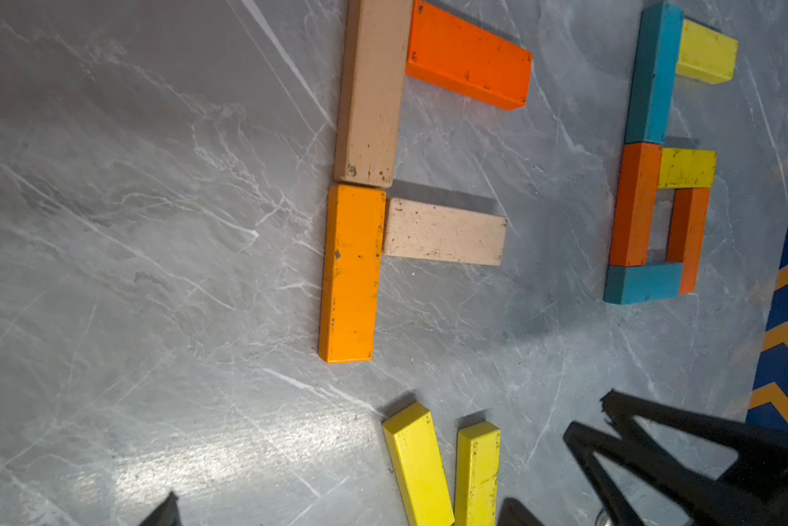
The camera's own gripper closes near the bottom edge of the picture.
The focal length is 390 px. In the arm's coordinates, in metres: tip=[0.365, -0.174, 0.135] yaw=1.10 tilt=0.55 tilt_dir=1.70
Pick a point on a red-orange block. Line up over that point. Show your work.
Red-orange block: pixel (460, 58)
Spot straight below the gripper: (238, 370)
Offset right in the image ≈ 0.122 m
Offset up in the image ≈ 0.153 m
Image right, in the arm's axes = (cos(yaw), sin(yaw)) = (cos(1.10), sin(1.10)) = (0.454, 0.891)
Image up, in the arm's axes = (-sin(yaw), cos(yaw)) = (-0.891, 0.454)
Move = offset right * image right + offset up * image up = 0.122 * (0.454, 0.891) + 0.153 * (-0.891, 0.454) = (-0.081, 0.178) m
Goal = tip + move = (0.365, -0.174) + (-0.081, 0.178) = (0.284, 0.004) m
Distance to move = sqrt((-0.081)^2 + 0.178^2) = 0.196 m
Lined up to begin with (within 0.02 m)? 0.196 >= 0.02, so no
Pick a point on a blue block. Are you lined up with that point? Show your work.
Blue block: pixel (660, 22)
Spot straight below the gripper: (238, 370)
Offset right in the image ≈ 0.311 m
Offset up in the image ≈ 0.207 m
Image right, in the arm's axes = (cos(yaw), sin(yaw)) = (cos(1.10), sin(1.10)) = (0.454, 0.891)
Image up, in the arm's axes = (-sin(yaw), cos(yaw)) = (-0.891, 0.454)
Move = offset right * image right + offset up * image up = 0.311 * (0.454, 0.891) + 0.207 * (-0.891, 0.454) = (-0.043, 0.371) m
Goal = tip + move = (0.365, -0.174) + (-0.043, 0.371) = (0.322, 0.197) m
Distance to move = sqrt((-0.043)^2 + 0.371^2) = 0.373 m
Lined up (within 0.02 m)? 0.373 >= 0.02, so no
